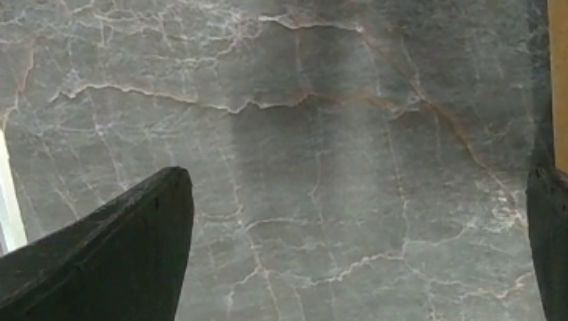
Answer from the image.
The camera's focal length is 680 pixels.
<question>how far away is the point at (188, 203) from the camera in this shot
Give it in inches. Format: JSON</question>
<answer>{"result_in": 5.8}</answer>
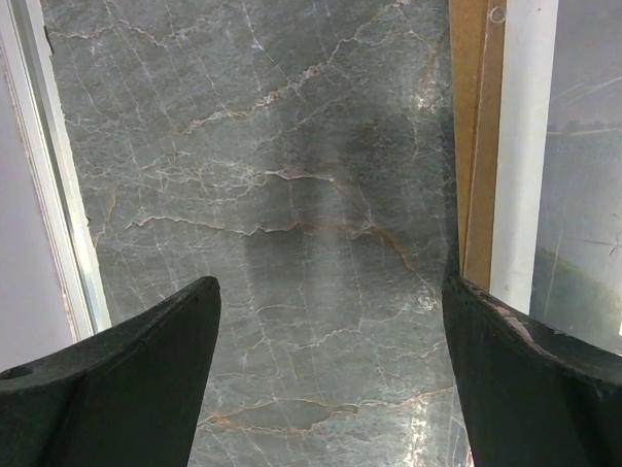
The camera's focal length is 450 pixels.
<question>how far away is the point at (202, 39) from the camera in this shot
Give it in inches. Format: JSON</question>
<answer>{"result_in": 5.9}</answer>
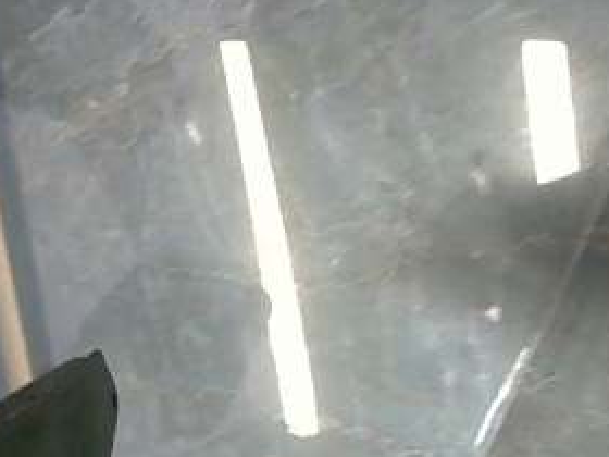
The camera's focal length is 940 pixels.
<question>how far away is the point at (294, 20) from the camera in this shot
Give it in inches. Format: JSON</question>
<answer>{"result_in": 7.0}</answer>
